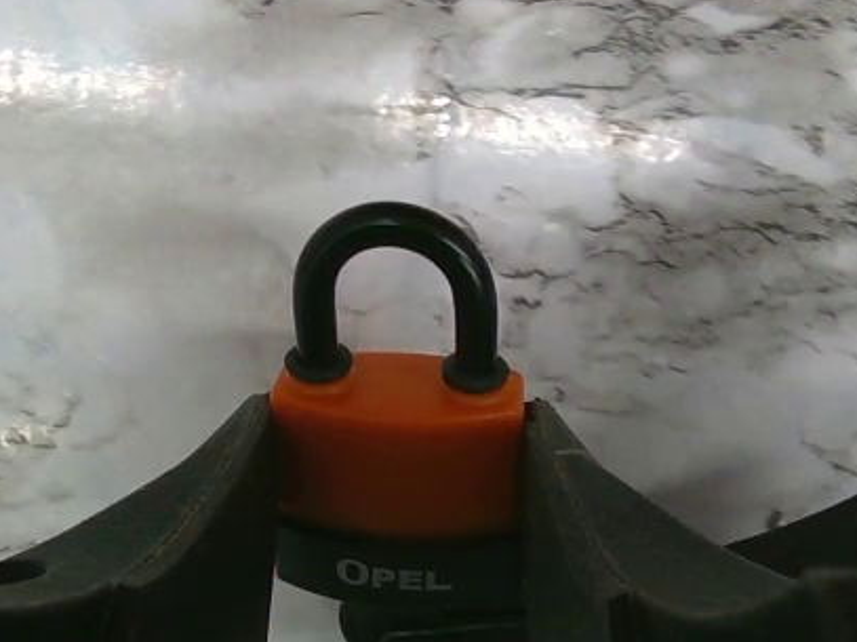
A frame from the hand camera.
[request] open gripper how much for the padlock? Use a full sentence.
[reply] The padlock is roughly 0.041 meters across.
[request] How far back from the lens is the padlock? Use a full sentence.
[reply] The estimated depth of the padlock from the camera is 0.131 meters.
[request] The padlock — how long is it? Use a full sentence.
[reply] At full length, the padlock measures close to 0.065 meters.
